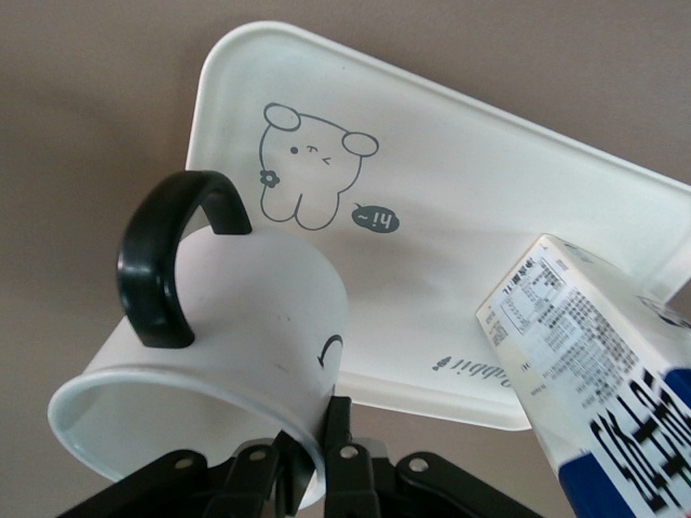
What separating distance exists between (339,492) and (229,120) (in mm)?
177

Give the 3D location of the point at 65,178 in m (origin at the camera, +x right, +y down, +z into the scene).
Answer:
(-0.150, -0.045, 0.220)

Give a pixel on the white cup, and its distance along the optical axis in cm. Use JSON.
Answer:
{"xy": [255, 324], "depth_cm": 13.6}

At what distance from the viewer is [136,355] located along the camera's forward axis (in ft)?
0.39

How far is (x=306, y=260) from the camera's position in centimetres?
17.3

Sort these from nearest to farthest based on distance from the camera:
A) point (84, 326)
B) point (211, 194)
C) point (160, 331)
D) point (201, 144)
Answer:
point (160, 331) → point (211, 194) → point (201, 144) → point (84, 326)

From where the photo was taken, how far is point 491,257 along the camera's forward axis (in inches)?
10.28

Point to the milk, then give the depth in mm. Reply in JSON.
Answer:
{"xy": [604, 378], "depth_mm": 189}

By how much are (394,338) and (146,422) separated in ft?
0.56

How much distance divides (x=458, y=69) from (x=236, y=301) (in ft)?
0.50

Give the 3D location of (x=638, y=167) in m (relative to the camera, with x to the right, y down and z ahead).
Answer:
(0.159, -0.053, 0.228)

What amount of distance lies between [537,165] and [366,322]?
14.2cm

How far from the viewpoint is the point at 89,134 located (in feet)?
0.68

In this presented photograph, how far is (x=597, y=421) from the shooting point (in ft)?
0.61

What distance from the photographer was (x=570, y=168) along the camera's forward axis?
23.1cm

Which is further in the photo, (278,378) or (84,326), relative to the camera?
(84,326)

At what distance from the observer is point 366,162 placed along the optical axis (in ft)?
0.73

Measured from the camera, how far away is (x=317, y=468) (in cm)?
12.8

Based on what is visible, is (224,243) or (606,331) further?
(606,331)
